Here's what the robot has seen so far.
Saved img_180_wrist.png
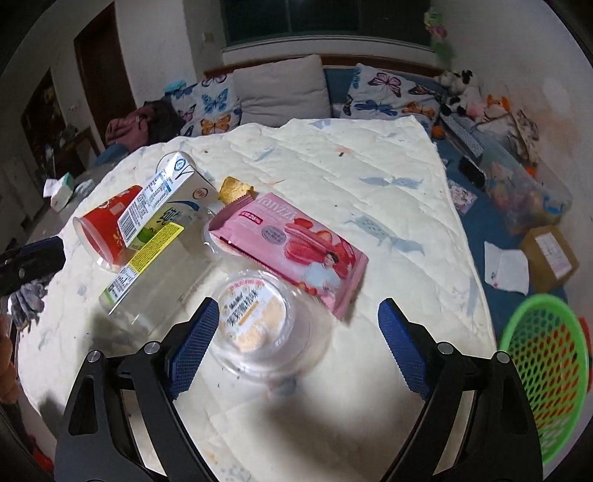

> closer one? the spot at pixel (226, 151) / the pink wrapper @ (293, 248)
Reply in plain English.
The pink wrapper @ (293, 248) is closer.
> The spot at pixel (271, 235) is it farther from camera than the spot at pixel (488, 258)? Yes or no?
no
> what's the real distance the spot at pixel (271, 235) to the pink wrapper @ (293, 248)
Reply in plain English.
It comes to 20 mm.
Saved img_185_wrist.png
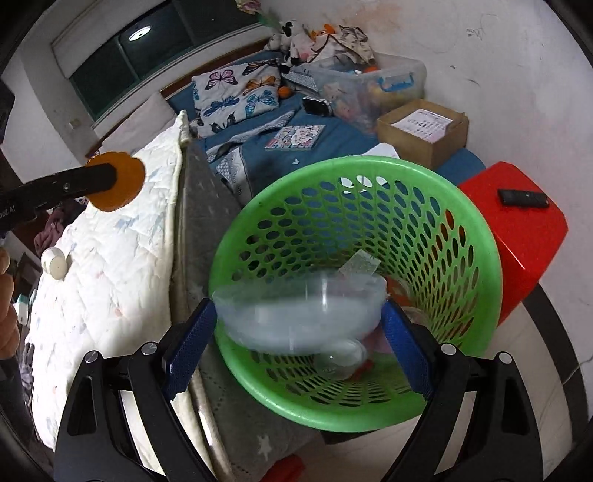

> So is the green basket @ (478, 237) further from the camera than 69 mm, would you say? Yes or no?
yes
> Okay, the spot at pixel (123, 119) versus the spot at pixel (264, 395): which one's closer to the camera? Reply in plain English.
The spot at pixel (264, 395) is closer.
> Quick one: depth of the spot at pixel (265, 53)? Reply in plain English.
About 1191 mm from the camera.
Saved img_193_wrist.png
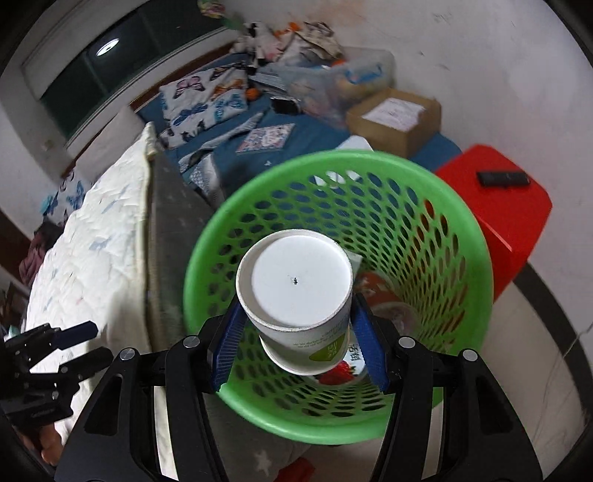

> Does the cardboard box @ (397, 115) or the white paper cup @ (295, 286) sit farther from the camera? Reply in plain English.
The cardboard box.
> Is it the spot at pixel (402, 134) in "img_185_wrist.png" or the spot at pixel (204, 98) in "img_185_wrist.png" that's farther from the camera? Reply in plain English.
The spot at pixel (204, 98) in "img_185_wrist.png" lies farther out.
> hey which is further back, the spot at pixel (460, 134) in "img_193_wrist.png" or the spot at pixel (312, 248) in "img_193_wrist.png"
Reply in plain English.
The spot at pixel (460, 134) in "img_193_wrist.png".
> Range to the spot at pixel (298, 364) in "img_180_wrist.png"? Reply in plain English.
That's 157 mm.
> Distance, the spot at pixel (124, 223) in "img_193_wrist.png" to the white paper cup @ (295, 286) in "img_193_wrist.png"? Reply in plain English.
It's about 285 mm.
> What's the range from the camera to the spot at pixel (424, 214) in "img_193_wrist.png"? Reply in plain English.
Looks like 209 mm.
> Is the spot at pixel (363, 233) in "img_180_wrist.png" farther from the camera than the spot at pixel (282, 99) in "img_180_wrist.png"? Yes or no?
no
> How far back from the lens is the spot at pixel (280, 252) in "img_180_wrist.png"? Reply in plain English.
I'd estimate 172 mm.
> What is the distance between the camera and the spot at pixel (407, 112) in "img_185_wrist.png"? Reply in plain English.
It's about 648 mm away.
